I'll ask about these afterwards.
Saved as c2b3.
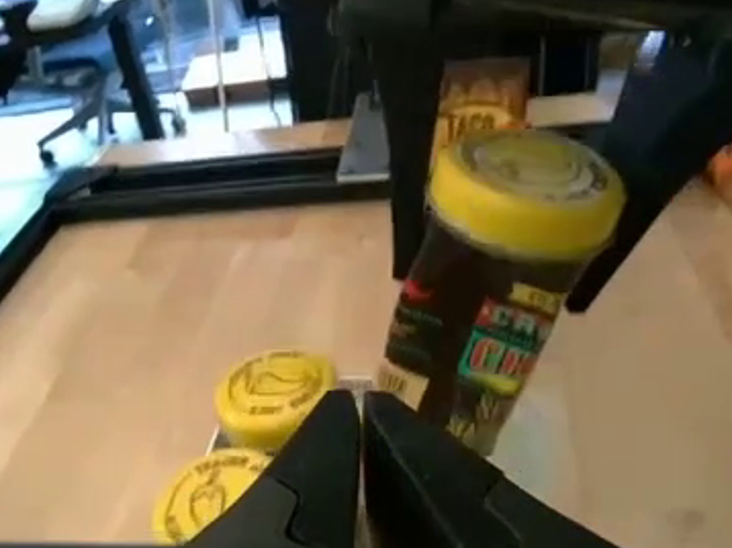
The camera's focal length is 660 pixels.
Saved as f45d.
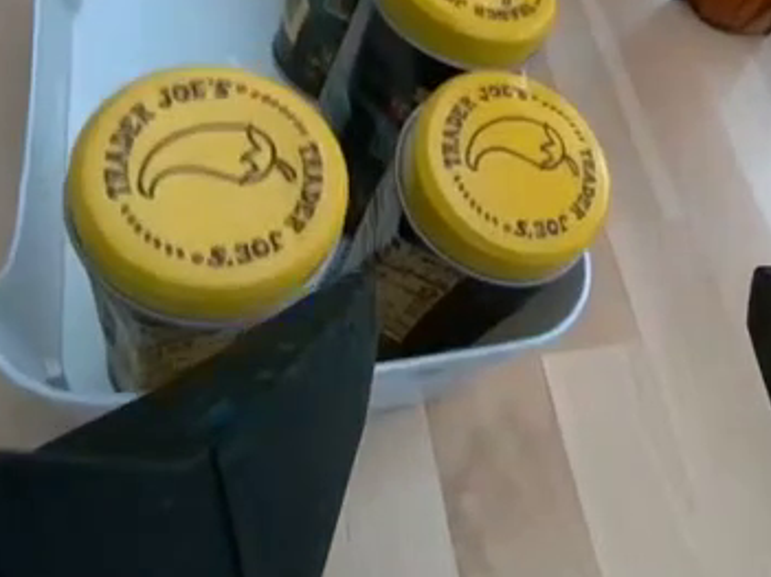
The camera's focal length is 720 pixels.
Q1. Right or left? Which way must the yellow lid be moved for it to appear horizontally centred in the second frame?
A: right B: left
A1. A

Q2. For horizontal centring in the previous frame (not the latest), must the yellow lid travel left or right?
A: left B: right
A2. A

